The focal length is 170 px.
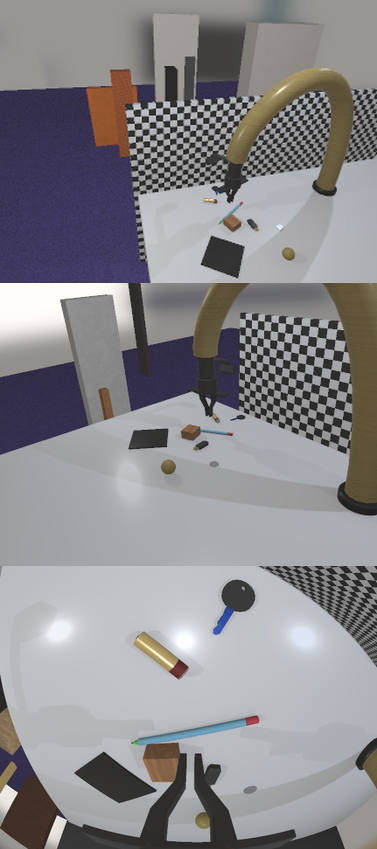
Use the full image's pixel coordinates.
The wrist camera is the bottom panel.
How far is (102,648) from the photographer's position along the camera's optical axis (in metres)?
0.140

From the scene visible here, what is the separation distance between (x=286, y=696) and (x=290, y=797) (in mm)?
271

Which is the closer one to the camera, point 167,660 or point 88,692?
point 167,660

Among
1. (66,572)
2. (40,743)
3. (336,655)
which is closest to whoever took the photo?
(66,572)

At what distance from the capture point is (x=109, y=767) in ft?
0.730

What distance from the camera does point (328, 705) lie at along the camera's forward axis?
0.170m

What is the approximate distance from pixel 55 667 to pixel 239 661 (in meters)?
0.196

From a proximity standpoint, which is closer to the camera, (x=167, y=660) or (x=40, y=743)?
(x=167, y=660)

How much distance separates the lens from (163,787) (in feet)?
0.821

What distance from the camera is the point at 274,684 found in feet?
0.519

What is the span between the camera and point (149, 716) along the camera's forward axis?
0.589 ft

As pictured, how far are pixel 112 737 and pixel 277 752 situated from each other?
0.222 meters

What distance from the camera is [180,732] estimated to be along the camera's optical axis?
18.2 cm

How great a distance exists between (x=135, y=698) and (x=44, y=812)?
2.836m

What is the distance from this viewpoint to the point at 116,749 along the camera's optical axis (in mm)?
207

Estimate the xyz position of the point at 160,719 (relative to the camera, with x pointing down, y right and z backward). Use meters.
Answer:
(0.012, -0.030, -0.180)

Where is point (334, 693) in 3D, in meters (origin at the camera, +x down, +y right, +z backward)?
(-0.018, 0.187, -0.161)
